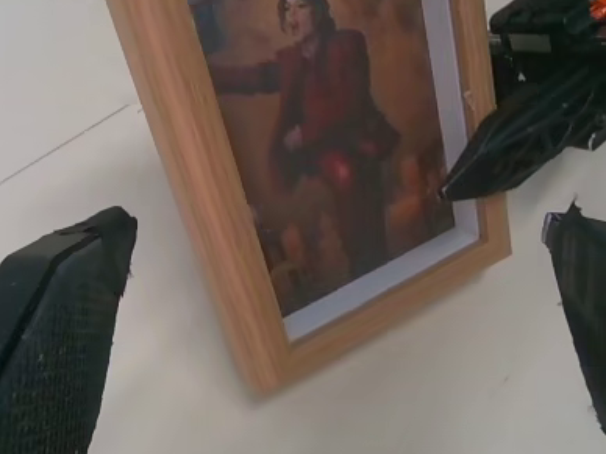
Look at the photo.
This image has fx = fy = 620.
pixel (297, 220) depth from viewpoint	0.213 metres.
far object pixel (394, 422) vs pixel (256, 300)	Pixel (394, 422).
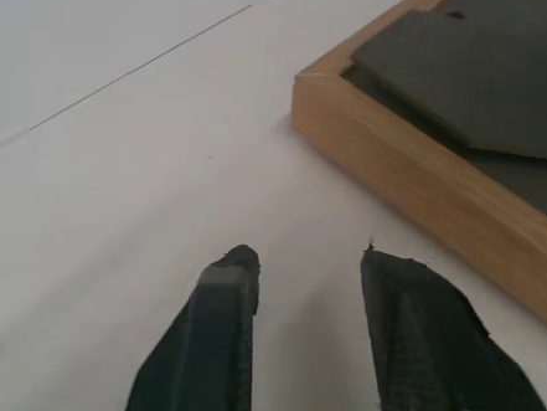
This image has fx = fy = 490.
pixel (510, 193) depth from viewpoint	0.126 metres.
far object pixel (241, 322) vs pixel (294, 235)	Pixel (294, 235).
